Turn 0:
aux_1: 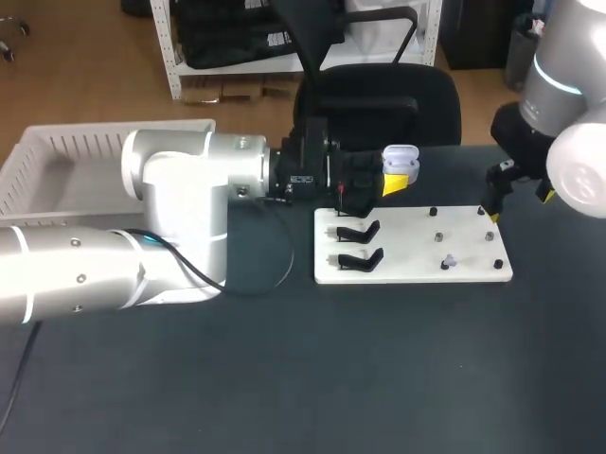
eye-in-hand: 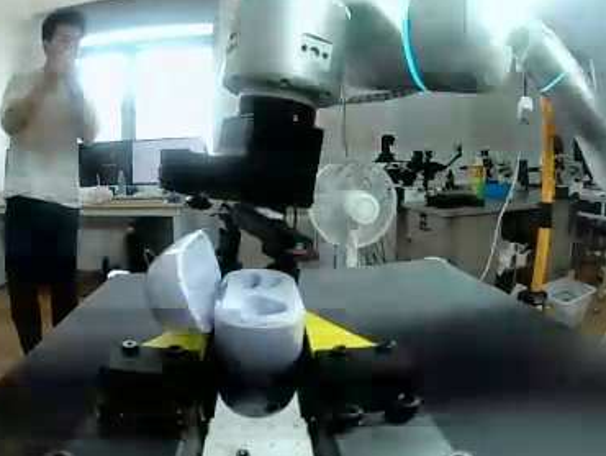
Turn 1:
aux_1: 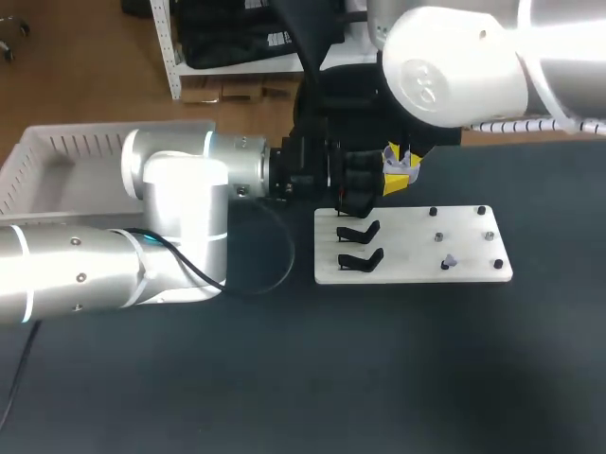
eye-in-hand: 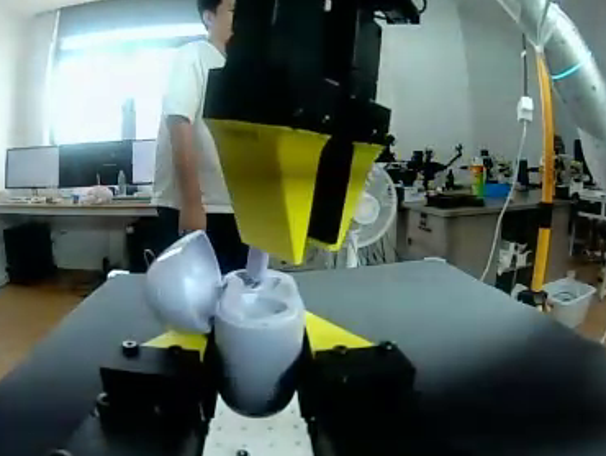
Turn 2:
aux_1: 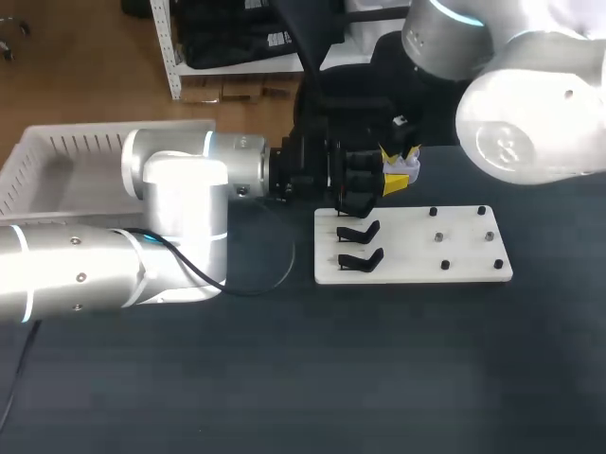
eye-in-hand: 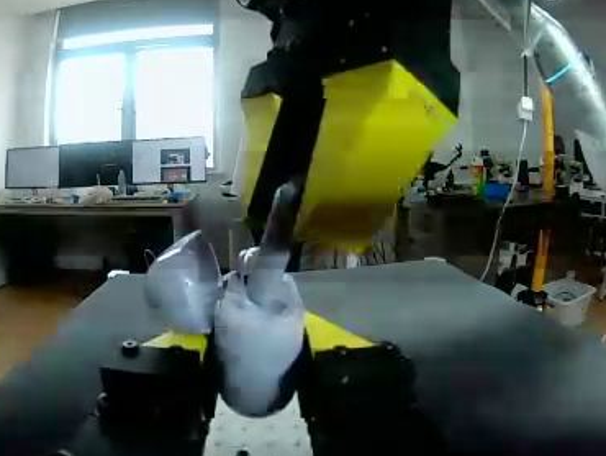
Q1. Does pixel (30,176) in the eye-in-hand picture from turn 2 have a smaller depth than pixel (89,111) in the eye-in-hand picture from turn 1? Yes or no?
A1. Yes

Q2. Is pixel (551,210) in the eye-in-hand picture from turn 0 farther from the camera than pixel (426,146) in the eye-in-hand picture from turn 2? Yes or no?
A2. Yes

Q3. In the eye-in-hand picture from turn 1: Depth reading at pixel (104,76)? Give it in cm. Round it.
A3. About 246 cm

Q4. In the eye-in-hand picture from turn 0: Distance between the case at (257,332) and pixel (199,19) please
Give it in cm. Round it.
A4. About 306 cm

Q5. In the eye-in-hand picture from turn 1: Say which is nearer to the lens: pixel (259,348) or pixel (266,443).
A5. Pixel (259,348)

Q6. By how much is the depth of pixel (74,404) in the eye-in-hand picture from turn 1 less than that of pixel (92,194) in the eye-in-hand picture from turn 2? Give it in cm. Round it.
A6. 169 cm

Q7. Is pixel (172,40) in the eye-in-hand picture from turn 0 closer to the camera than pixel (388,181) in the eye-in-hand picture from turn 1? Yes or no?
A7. No

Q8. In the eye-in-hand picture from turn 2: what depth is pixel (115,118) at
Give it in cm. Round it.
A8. About 256 cm

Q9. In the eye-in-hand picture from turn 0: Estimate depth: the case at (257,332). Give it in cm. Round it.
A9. About 9 cm

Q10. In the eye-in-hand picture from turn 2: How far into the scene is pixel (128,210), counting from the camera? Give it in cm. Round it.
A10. About 185 cm

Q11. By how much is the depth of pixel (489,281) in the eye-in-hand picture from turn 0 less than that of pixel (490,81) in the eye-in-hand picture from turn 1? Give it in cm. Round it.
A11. 119 cm

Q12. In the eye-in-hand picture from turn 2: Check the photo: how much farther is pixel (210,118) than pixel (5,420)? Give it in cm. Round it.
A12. About 250 cm

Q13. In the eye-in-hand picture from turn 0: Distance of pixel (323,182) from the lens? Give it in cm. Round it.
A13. About 125 cm

